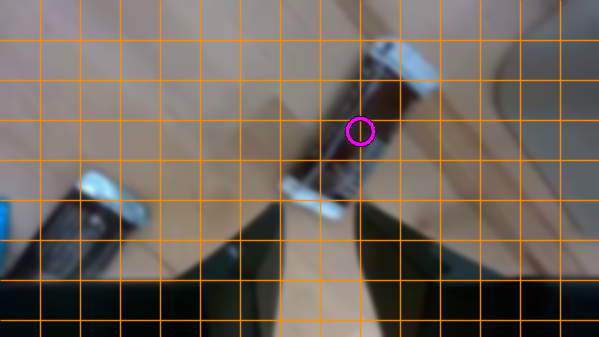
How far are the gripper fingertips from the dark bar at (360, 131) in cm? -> approx. 4.1 cm
